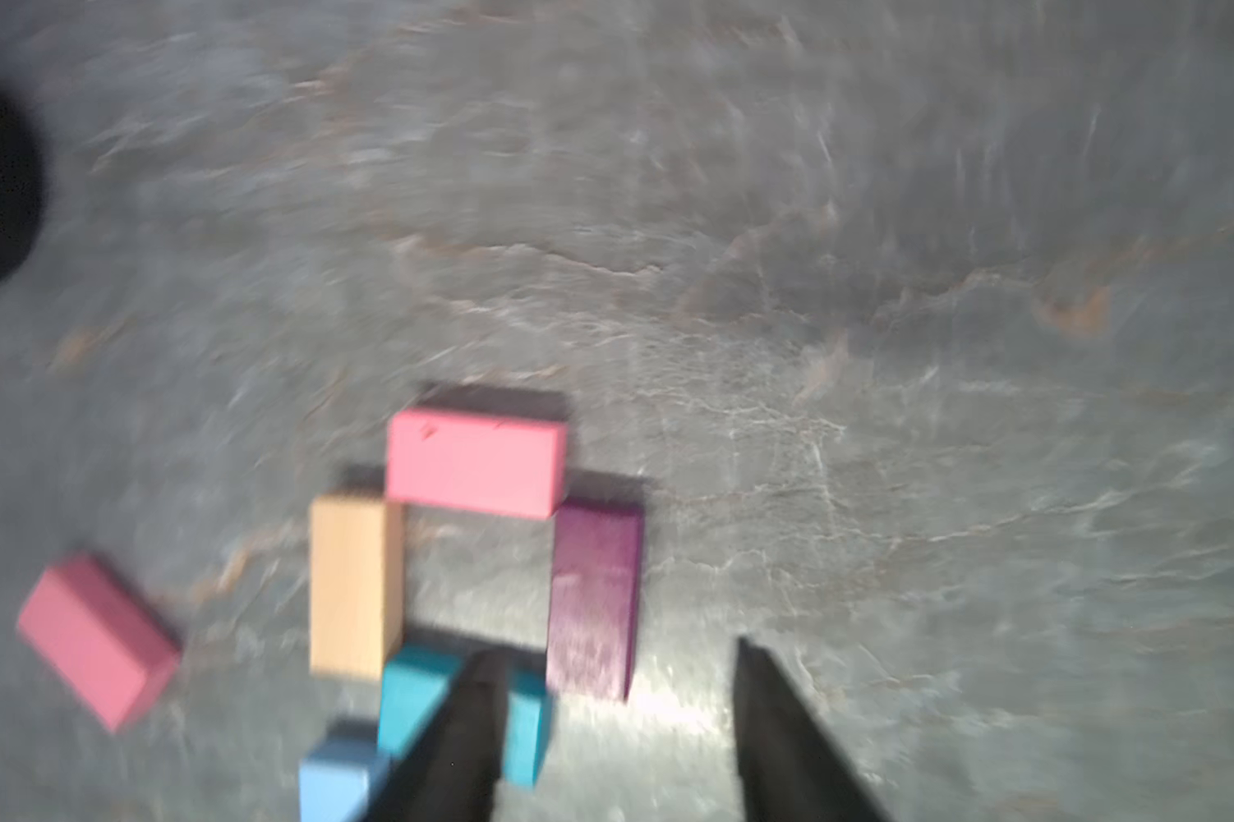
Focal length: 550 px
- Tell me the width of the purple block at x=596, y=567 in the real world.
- 1.1 inches
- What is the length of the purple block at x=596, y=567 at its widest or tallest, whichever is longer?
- 2.4 inches
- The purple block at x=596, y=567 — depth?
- 7.2 inches
